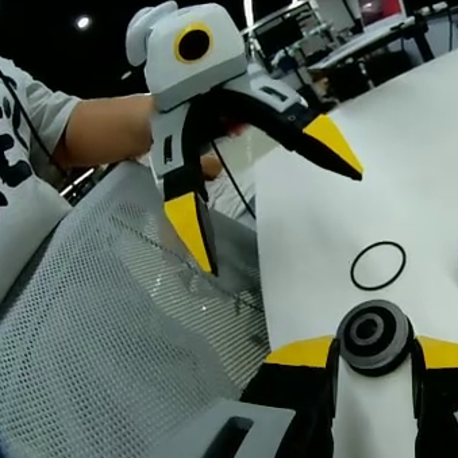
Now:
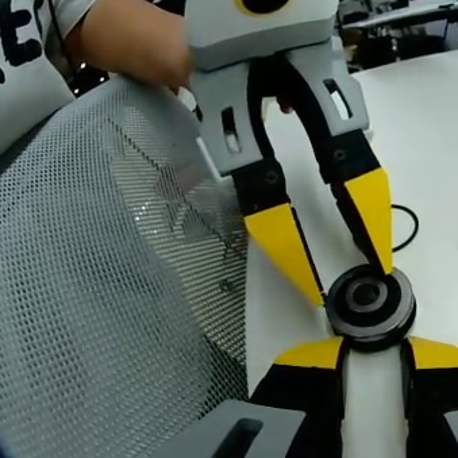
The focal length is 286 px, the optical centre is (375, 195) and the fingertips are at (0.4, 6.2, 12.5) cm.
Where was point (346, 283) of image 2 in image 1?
[350, 322]
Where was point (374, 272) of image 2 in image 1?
[371, 307]
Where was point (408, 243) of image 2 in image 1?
[399, 275]
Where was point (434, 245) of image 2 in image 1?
[422, 270]
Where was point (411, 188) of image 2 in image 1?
[394, 221]
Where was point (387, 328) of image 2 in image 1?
[389, 354]
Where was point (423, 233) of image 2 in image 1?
[411, 262]
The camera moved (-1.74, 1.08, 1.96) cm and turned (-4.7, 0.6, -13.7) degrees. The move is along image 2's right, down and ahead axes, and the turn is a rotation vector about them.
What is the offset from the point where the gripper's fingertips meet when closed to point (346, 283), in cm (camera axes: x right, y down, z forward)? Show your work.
Same point in image 1: (350, 322)
Lens distortion: too large to triangulate
Depth by eye ~ 13.3 cm
Right of the camera = (x - centre x) * depth / focal length = (346 - 375) * 13.3 / 286 = -1.3 cm
Down from the camera = (y - centre y) * depth / focal length = (283 - 195) * 13.3 / 286 = 4.1 cm
Offset = (right, down, depth) - fingertips = (-1.3, 4.1, 13.3) - (0.4, 6.2, 12.5) = (-1.7, -2.1, 0.8) cm
Between the fingers? no
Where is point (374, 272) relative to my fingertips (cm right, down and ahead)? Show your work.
Same point in image 1: (371, 307)
Lens distortion: too large to triangulate
Depth by eye ~ 13.3 cm
Right of the camera = (x - centre x) * depth / focal length = (374 - 375) * 13.3 / 286 = 0.0 cm
Down from the camera = (y - centre y) * depth / focal length = (272 - 195) * 13.3 / 286 = 3.6 cm
Offset = (right, down, depth) - fingertips = (0.0, 3.6, 13.3) - (0.4, 6.2, 12.5) = (-0.4, -2.6, 0.8) cm
Between the fingers? no
